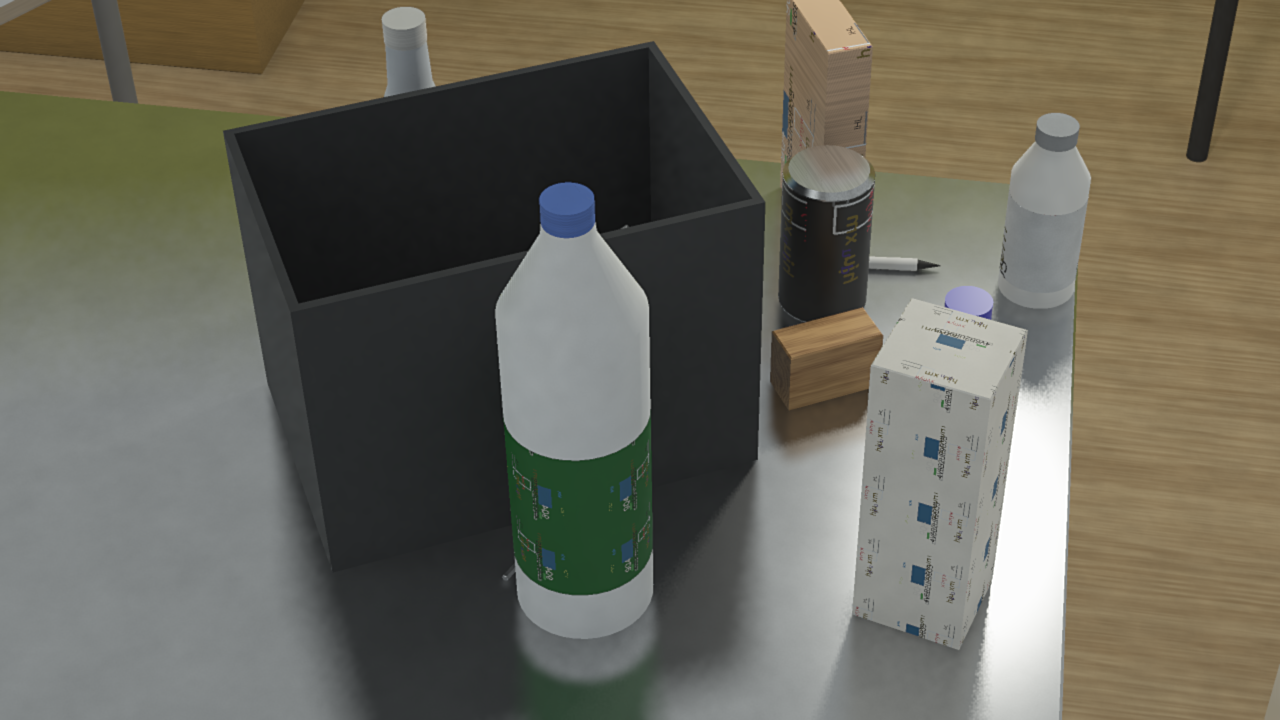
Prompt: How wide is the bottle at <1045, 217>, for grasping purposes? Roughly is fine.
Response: approximately 5 cm

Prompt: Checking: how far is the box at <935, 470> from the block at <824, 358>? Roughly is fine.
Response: approximately 25 cm

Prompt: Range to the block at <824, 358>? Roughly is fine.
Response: approximately 144 cm

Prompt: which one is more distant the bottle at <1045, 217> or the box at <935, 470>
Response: the bottle

